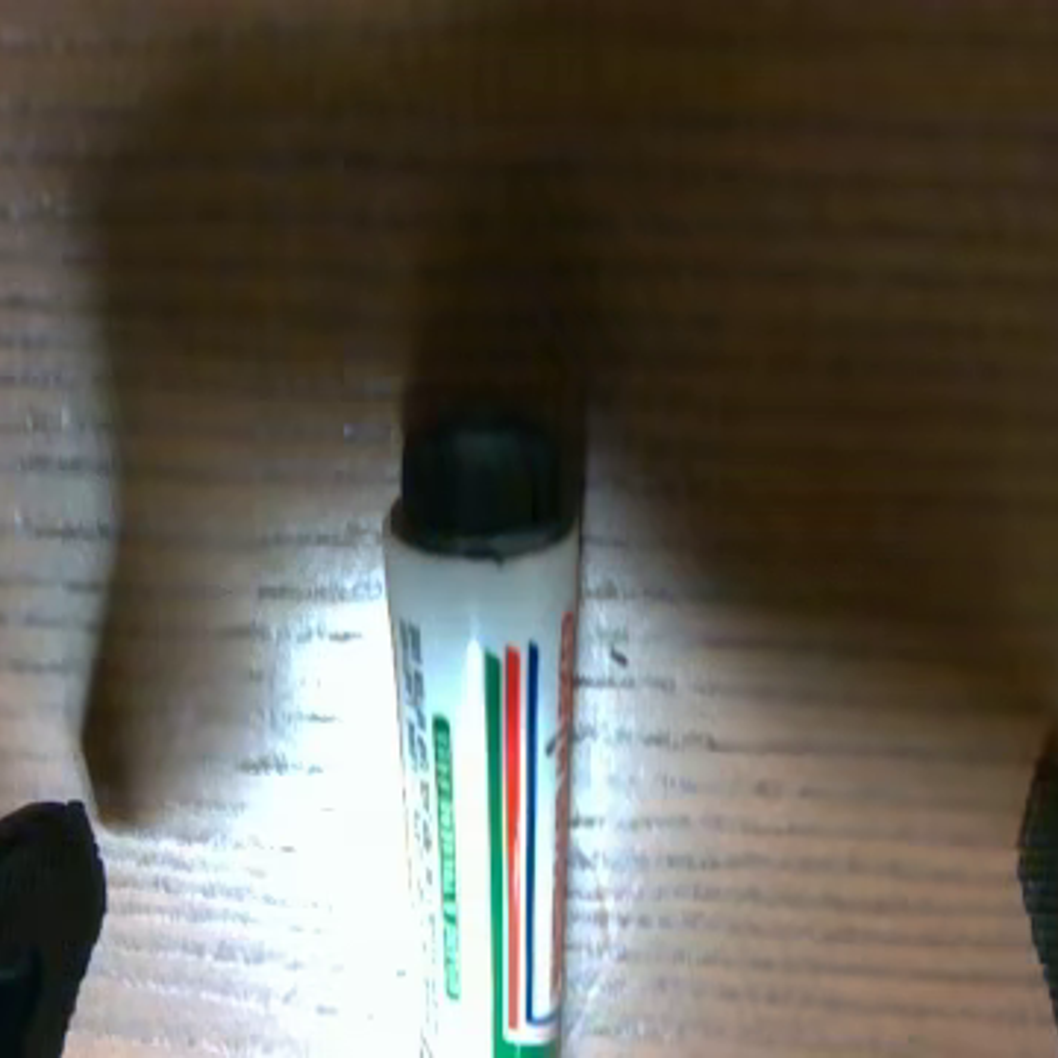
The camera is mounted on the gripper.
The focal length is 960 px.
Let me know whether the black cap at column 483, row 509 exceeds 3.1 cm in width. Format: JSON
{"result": false}

